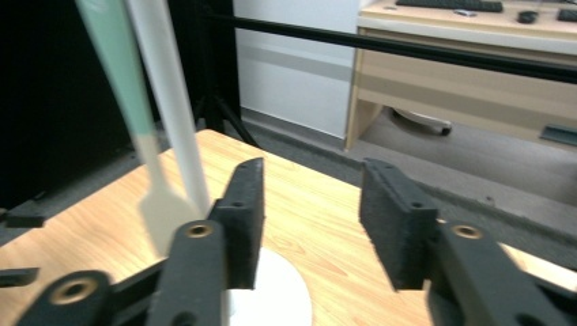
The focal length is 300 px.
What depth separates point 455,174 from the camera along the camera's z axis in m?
1.568

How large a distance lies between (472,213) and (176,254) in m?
1.568

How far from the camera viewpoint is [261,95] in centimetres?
184.2

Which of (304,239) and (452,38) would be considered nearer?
(304,239)

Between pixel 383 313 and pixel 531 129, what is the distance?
4.046 feet

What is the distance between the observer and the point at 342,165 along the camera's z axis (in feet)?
5.406

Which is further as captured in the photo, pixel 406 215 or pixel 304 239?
pixel 304 239

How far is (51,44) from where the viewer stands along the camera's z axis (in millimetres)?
1156

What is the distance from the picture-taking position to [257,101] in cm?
187.8

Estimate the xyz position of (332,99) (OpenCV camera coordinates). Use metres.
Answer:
(0.242, -0.340, 1.599)

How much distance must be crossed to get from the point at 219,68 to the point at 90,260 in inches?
54.92

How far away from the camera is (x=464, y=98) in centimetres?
128.0

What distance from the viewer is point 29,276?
0.343 metres

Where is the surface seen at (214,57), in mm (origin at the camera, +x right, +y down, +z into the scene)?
(-397, -567, 1592)

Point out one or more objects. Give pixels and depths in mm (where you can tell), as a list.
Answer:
- pole [166,87]: 193 mm
- spatula [116,61]

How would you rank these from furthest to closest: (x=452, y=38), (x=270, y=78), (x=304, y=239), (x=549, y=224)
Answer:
(x=270, y=78), (x=549, y=224), (x=452, y=38), (x=304, y=239)

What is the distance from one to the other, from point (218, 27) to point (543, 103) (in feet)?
4.892

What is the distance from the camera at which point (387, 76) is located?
4.642 feet
